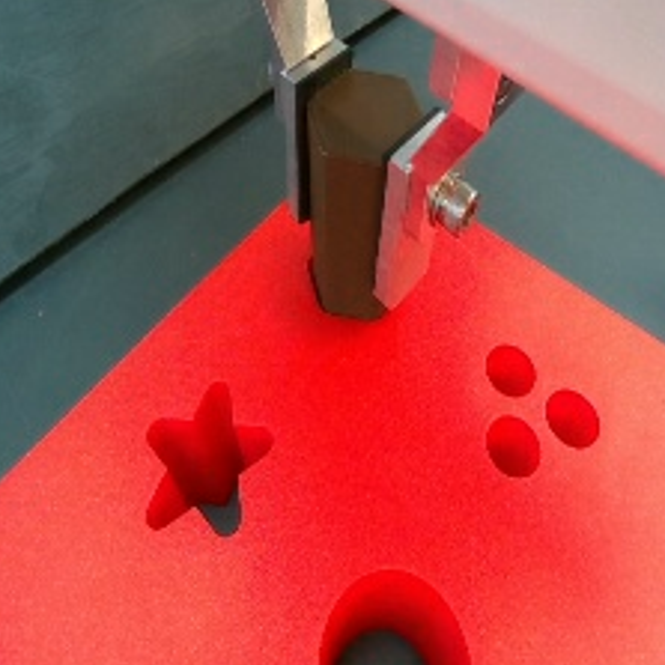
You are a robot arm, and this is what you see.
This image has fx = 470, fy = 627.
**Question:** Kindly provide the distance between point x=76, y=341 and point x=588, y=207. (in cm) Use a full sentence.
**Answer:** A string stretched from point x=76, y=341 to point x=588, y=207 would measure 27.0 centimeters.

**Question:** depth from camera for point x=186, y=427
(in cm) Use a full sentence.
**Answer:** The distance between the lens and point x=186, y=427 is 13.7 centimeters.

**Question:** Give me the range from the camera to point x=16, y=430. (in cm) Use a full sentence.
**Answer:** The camera is separated from point x=16, y=430 by 19.8 centimeters.

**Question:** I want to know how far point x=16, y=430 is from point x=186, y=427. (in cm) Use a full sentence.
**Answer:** The 3D distance between point x=16, y=430 and point x=186, y=427 comes to 11.2 centimeters.

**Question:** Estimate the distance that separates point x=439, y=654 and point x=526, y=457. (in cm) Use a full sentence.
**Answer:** A straight line from point x=439, y=654 to point x=526, y=457 would be 4.8 centimeters long.

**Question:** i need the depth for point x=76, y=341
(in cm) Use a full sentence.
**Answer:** The camera sees point x=76, y=341 at a depth of 22.0 centimeters.

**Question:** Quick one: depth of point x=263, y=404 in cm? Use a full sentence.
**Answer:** Measured from the camera, point x=263, y=404 is 13.7 centimeters away.

